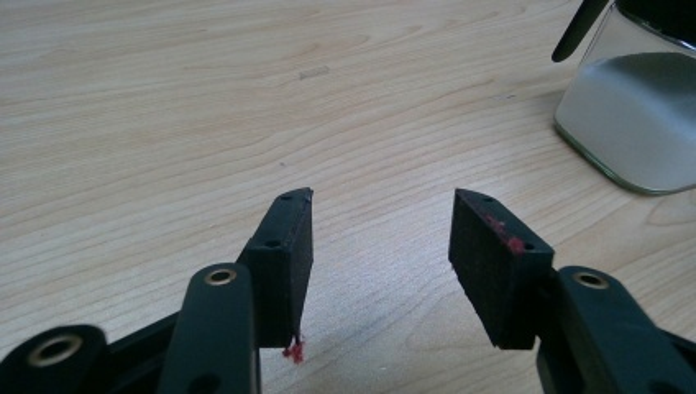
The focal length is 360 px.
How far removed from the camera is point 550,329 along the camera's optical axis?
0.218 ft

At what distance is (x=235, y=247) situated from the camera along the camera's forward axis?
0.148 m

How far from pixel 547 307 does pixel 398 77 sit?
201 mm

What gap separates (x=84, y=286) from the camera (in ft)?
0.440

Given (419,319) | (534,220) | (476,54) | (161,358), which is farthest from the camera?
(476,54)

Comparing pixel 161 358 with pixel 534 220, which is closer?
pixel 161 358

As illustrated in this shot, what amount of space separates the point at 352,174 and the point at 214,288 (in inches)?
4.74

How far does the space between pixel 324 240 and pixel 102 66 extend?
213 mm

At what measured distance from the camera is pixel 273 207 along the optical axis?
0.089 meters

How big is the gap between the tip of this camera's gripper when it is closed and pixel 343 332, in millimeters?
43

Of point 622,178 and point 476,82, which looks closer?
point 622,178

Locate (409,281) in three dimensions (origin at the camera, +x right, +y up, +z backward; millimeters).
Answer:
(24, -33, -139)

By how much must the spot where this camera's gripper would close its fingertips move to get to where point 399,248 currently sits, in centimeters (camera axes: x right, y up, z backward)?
(1.2, -1.4, -3.5)

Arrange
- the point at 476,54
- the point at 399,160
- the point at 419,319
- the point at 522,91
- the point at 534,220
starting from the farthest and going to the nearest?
1. the point at 476,54
2. the point at 522,91
3. the point at 399,160
4. the point at 534,220
5. the point at 419,319

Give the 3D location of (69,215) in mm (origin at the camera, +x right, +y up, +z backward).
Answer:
(-123, -8, -156)

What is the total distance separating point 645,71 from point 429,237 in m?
0.120

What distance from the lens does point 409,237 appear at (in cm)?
15.3

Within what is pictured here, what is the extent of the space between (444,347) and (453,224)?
0.159 ft

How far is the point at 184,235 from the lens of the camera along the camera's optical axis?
5.94 inches

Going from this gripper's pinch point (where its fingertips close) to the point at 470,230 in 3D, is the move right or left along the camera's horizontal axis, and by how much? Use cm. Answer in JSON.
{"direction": "right", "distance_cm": 2.1}

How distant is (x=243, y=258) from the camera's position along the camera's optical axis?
0.072m

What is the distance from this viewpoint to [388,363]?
0.118 meters

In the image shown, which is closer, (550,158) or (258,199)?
(258,199)

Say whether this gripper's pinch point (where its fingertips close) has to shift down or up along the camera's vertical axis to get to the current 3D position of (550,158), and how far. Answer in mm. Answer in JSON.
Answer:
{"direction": "up", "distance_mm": 28}

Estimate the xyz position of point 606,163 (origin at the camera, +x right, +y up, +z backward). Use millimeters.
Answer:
(131, 17, -180)

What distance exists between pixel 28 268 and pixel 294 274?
0.427ft

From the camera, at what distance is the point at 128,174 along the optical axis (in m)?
0.174
